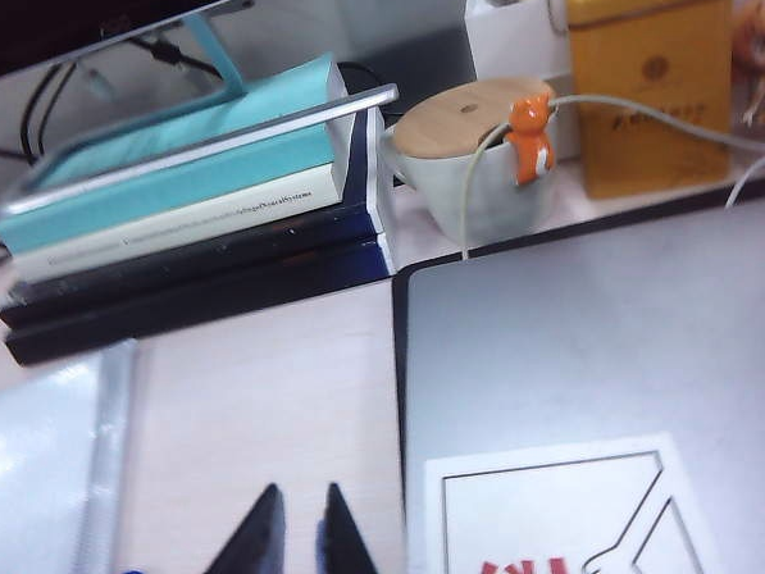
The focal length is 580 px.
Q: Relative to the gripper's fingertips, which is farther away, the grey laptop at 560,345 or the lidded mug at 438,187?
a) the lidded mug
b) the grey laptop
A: a)
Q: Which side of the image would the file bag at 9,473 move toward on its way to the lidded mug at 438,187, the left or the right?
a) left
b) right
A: b)
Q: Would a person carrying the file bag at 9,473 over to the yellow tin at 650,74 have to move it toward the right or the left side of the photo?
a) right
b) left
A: a)
